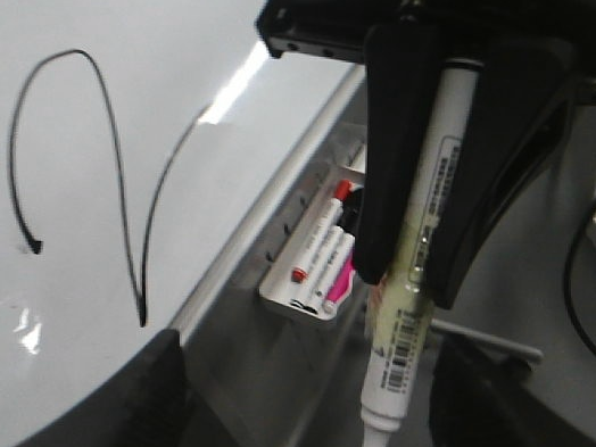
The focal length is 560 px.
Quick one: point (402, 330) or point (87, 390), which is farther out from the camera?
point (87, 390)
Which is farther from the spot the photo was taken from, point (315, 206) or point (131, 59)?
Point (315, 206) is deeper.
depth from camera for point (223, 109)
Approximately 0.450 metres.
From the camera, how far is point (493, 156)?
Estimated at 0.153 metres.
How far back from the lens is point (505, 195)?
Roughly 0.164 metres from the viewpoint.
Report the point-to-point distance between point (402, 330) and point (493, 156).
Roughly 0.055 metres.
